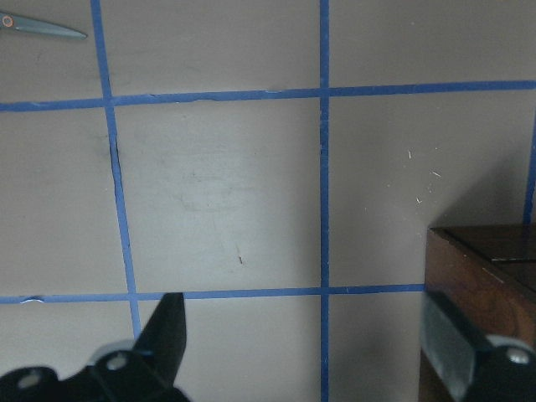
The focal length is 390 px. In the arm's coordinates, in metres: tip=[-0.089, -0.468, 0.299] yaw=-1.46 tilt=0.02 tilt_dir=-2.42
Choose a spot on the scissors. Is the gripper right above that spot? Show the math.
Scissors: pixel (10, 21)
Going straight down, the gripper lands at: (287, 176)
Offset right in the picture ≈ -0.291 m
Offset up in the picture ≈ 0.171 m
Picture right, in the arm's axes = (cos(yaw), sin(yaw)) = (cos(-1.46), sin(-1.46)) = (0.111, -0.994)
Picture up, in the arm's axes = (-sin(yaw), cos(yaw)) = (0.994, 0.111)
Move = offset right × picture right + offset up × picture up = -0.291 × (0.111, -0.994) + 0.171 × (0.994, 0.111) = (0.138, 0.308) m
New position = tip + move = (-0.089, -0.468) + (0.138, 0.308) = (0.049, -0.160) m
Distance to move = √(0.138² + 0.308²) = 0.338 m
Lined up (within 0.02 m)? 0.338 ≥ 0.02, so no
